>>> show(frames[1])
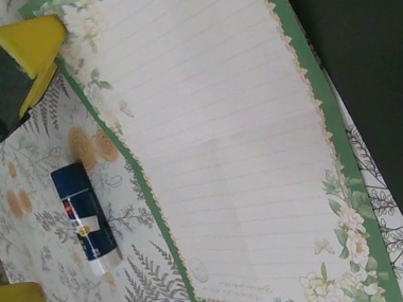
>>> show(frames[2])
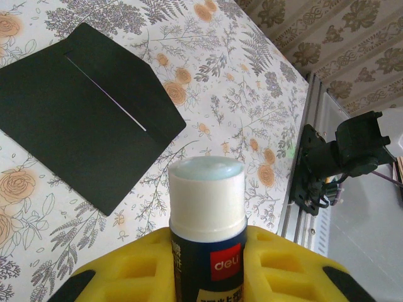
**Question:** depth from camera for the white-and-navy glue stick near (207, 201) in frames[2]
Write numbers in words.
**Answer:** seven centimetres

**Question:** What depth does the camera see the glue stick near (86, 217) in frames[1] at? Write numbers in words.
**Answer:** thirty-six centimetres

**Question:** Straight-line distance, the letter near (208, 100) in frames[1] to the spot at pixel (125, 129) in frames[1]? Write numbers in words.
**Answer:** nine centimetres

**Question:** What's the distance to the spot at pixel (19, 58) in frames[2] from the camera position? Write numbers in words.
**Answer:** twenty-five centimetres

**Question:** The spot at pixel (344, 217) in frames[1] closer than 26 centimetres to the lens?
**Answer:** yes

